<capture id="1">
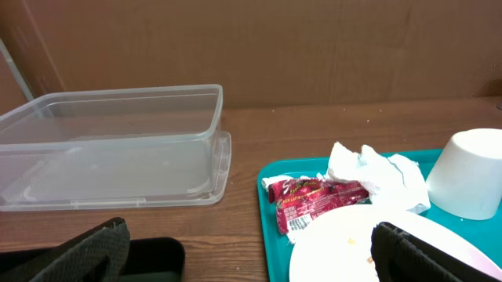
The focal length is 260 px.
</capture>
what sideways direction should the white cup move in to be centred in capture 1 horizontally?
left
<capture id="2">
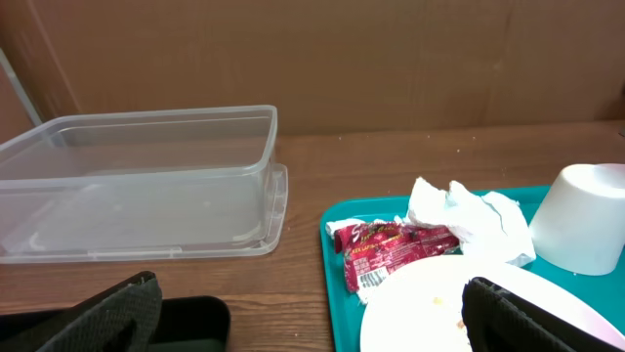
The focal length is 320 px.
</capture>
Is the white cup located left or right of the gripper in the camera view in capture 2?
right
